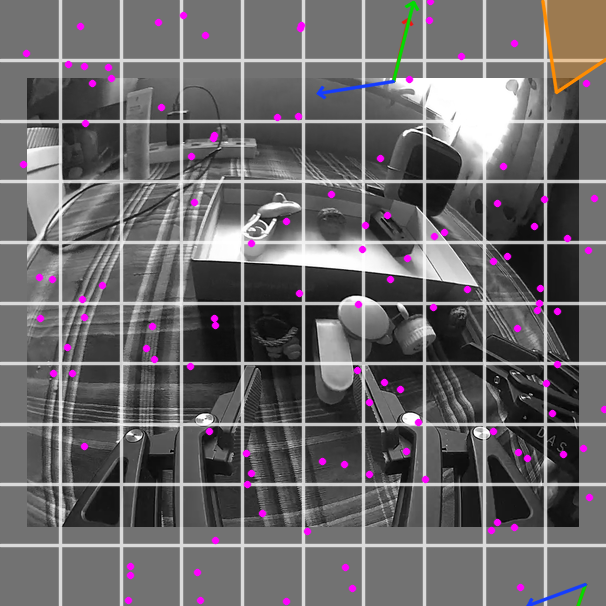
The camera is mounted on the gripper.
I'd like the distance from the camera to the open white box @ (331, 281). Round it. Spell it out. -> sixteen centimetres
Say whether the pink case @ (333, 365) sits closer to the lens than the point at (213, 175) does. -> yes
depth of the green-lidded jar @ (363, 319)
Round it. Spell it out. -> fourteen centimetres
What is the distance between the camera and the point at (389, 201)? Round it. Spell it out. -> twenty-seven centimetres
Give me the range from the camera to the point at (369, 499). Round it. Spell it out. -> ten centimetres
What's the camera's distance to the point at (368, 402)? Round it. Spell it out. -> nine centimetres
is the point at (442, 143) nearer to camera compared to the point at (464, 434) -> no
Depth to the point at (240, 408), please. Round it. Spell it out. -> eight centimetres
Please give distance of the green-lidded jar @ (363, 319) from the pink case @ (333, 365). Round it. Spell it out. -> three centimetres
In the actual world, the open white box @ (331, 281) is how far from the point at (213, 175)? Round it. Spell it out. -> twenty-seven centimetres
